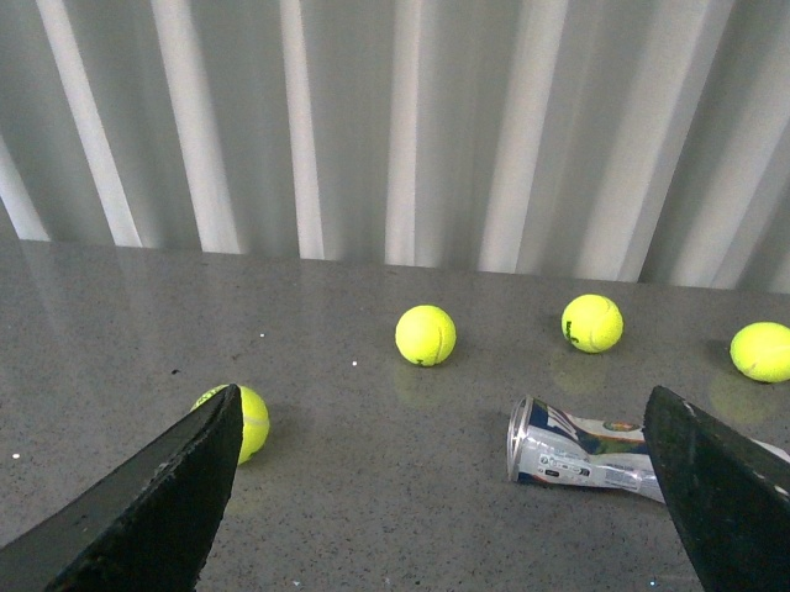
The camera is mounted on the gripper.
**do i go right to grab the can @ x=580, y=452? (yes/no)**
Yes

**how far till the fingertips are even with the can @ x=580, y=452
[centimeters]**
19.9 centimeters

